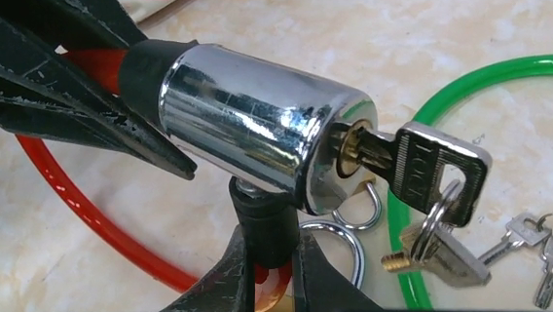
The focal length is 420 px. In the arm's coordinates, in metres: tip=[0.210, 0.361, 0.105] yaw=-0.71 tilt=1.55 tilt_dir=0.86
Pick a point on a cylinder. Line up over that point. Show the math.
Cylinder: pixel (261, 125)
Spot straight below the gripper: (283, 235)
Offset right in the image: about 0.012 m (measured in the arm's xy plane; from this camera angle, the point appears left of the landing spot)
Offset up in the image: about -0.023 m (measured in the arm's xy plane; from this camera angle, the point appears above the landing spot)
Image right, in the arm's axes = (cos(yaw), sin(yaw)) = (cos(-0.71), sin(-0.71)) = (0.758, -0.652)
Image up, in the arm's axes = (-sin(yaw), cos(yaw)) = (0.652, 0.758)
Move = offset right * image right + offset up * image up = 0.012 * (0.758, -0.652) + (-0.023) * (0.652, 0.758) = (-0.006, -0.025) m
Target = tip + move = (0.210, 0.361) + (-0.006, -0.025) = (0.204, 0.336) m
Distance to move = sqrt((-0.006)^2 + (-0.025)^2) = 0.026 m
Already lined up (within 0.02 m)? 0.026 >= 0.02, so no
